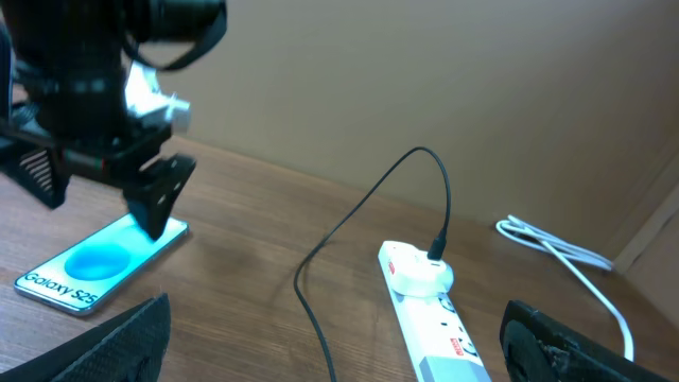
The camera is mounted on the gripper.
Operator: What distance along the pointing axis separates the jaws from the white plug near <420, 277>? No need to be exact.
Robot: Roughly 9 inches ahead of the tips.
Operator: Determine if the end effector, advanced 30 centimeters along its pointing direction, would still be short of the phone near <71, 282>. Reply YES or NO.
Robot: NO
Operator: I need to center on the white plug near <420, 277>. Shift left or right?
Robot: Should be right.
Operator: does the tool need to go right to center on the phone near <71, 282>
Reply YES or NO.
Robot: NO
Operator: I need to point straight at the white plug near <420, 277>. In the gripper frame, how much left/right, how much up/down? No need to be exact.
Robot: Move the gripper 3 inches right and 6 inches down.
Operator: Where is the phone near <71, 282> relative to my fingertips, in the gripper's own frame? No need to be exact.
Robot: In the end effector's own frame, reaching the phone near <71, 282> takes a move of 9 inches left, 5 inches down and 6 inches forward.
